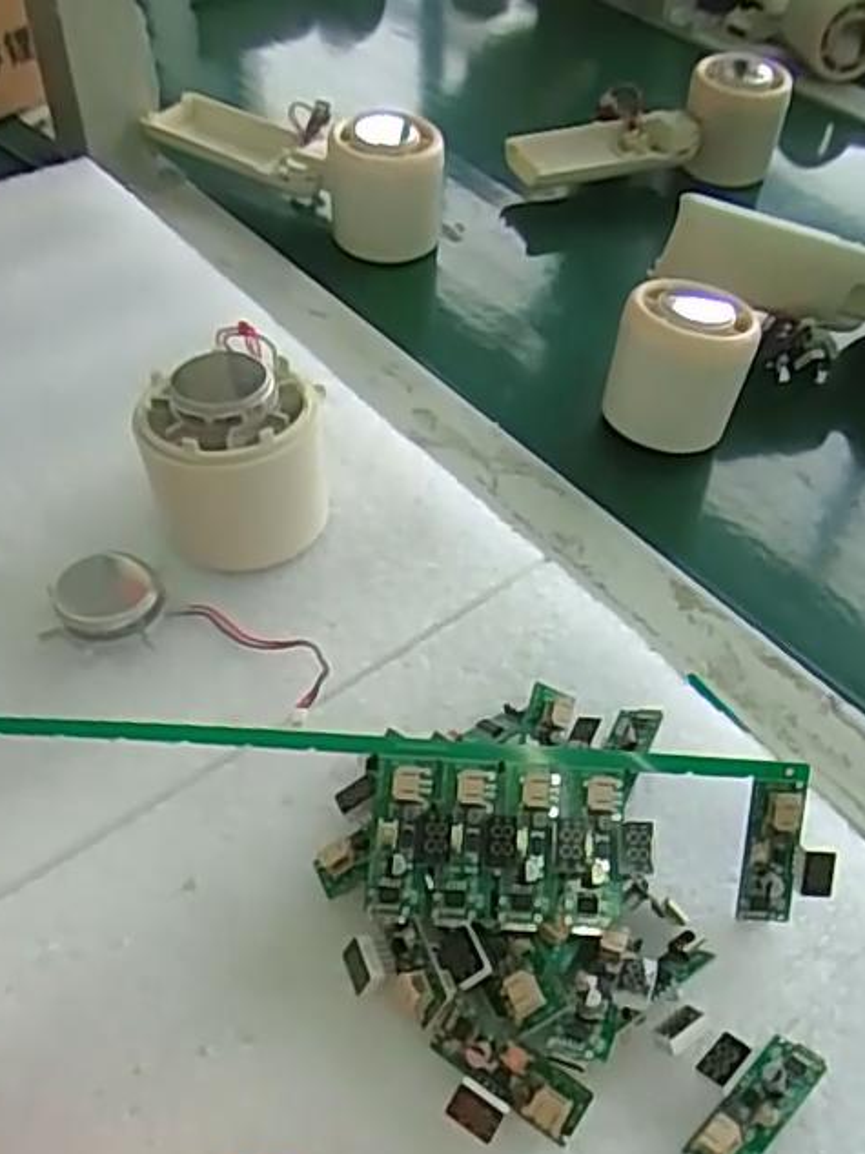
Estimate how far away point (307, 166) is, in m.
0.496
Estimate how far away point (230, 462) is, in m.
0.297
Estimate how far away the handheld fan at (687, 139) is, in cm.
57.9
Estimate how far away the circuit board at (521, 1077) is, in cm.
23.3
